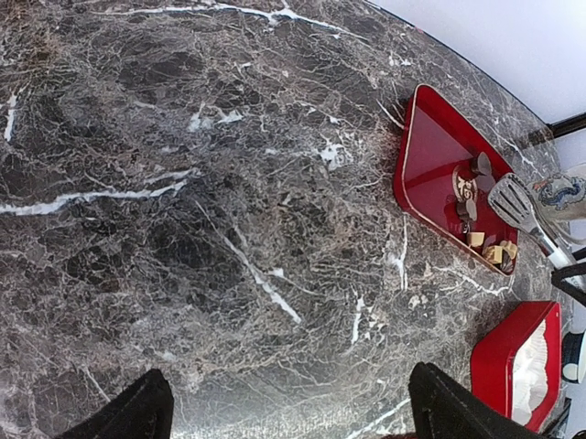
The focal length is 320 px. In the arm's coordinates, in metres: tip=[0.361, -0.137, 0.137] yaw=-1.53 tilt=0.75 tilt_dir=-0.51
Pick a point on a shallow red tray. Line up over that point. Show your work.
Shallow red tray: at (440, 142)
Going straight down, the gripper lands at: (213, 333)
Offset right in the image ≈ 0.254 m
Offset up in the image ≈ 0.189 m
Image right, in the arm's axes = (cos(yaw), sin(yaw)) = (cos(-1.53), sin(-1.53)) = (0.041, -0.999)
Image up, in the arm's axes = (-sin(yaw), cos(yaw)) = (0.999, 0.041)
Move = offset right × image right + offset up × image up = 0.254 × (0.041, -0.999) + 0.189 × (0.999, 0.041) = (0.199, -0.246) m
Target = tip + move = (0.361, -0.137) + (0.199, -0.246) = (0.560, -0.383) m
Length of the move = √(0.199² + (-0.246)²) = 0.316 m
Lined up before moving (within 0.02 m)? 0.316 ≥ 0.02, so no
